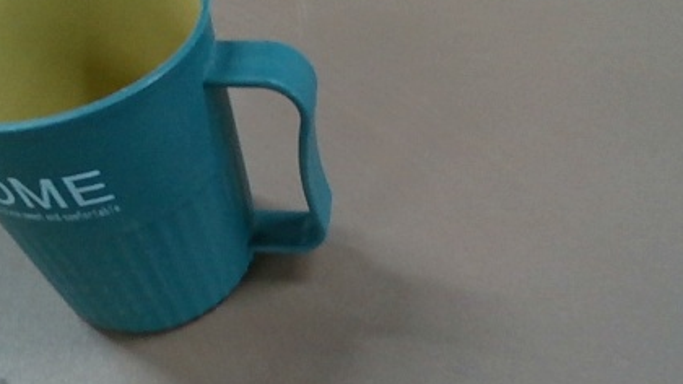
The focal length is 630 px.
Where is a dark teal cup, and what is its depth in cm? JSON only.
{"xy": [67, 77], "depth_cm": 21.2}
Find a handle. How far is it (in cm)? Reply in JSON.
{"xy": [274, 65], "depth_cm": 16.6}
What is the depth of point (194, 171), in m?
0.173
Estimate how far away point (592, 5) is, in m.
0.315
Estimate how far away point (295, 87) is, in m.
0.166
